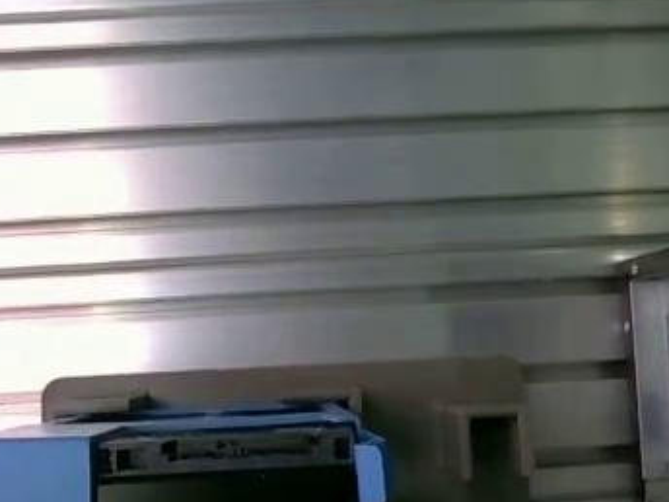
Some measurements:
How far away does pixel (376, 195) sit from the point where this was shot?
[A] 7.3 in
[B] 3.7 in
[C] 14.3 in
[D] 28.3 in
C
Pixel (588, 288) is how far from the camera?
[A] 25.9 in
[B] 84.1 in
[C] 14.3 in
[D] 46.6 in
C
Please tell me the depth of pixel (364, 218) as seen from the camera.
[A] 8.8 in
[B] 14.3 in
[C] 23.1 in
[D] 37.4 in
B
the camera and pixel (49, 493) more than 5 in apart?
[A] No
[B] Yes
B
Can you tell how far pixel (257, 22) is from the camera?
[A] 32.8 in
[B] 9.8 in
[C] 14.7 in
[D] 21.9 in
C
